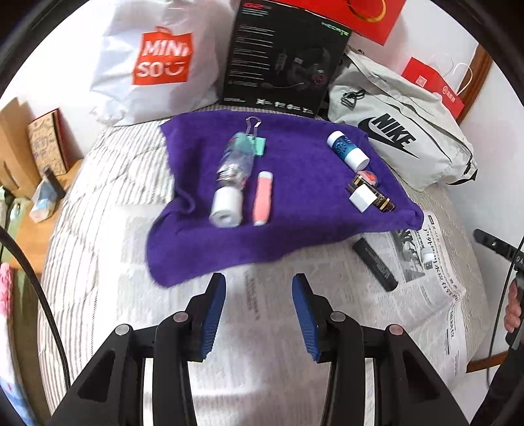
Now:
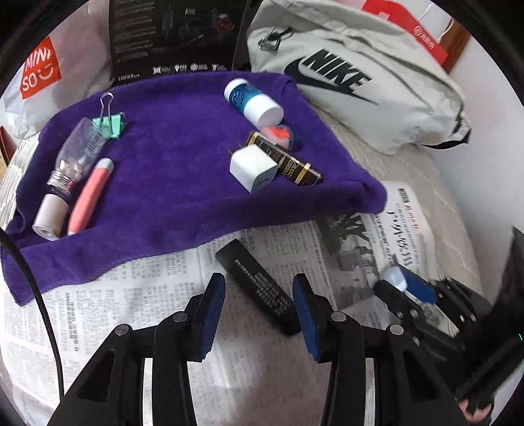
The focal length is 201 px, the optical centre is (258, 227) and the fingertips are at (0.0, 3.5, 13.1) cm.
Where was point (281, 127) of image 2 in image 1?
[369, 172]
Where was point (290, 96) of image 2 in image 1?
[367, 148]
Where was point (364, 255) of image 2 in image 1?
[413, 253]
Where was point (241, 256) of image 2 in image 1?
[367, 247]
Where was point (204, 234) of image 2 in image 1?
[343, 234]
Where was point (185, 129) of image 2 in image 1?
[310, 163]
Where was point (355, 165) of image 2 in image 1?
[411, 201]
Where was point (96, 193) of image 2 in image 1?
[270, 196]
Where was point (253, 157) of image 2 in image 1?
[367, 193]
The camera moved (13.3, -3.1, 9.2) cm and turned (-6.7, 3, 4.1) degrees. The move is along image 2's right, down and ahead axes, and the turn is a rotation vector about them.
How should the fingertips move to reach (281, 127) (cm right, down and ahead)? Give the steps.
Match in image 1: (369, 172)
Lens distortion: too large to triangulate
Depth by eye ≈ 18.7 cm
Right of the camera ≈ 2.4 cm
Down from the camera ≈ -10.2 cm
Offset = (right, down, depth) − fingertips = (2.4, -10.2, 18.7) − (0.0, 3.5, 13.1) = (2.4, -13.7, 5.6) cm
Between the fingers? no
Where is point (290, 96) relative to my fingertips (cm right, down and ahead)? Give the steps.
Match in image 1: (367, 148)
Lens distortion: too large to triangulate
Depth by eye ≈ 21.4 cm
Right of the camera ≈ 4.0 cm
Down from the camera ≈ -16.5 cm
Offset = (right, down, depth) − fingertips = (4.0, -16.5, 21.4) − (0.0, 3.5, 13.1) = (4.0, -20.0, 8.3) cm
Between the fingers? no
